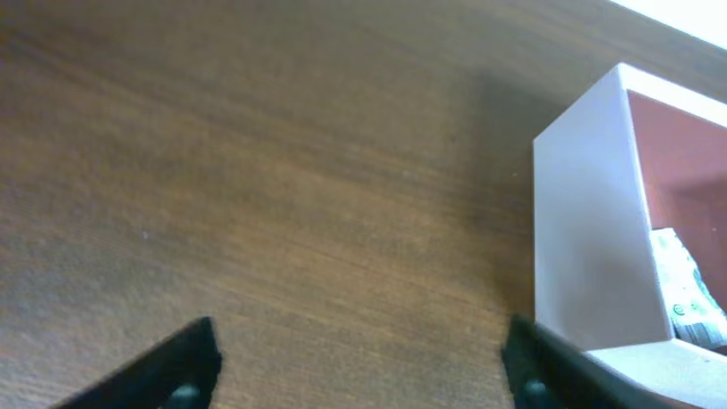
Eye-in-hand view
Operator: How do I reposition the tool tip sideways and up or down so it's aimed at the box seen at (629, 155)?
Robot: right by 6.2 inches / up by 0.1 inches
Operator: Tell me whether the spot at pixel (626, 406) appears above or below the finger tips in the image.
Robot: below
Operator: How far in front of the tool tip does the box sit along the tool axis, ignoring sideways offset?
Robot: 5.4 inches
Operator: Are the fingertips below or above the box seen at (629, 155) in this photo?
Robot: below
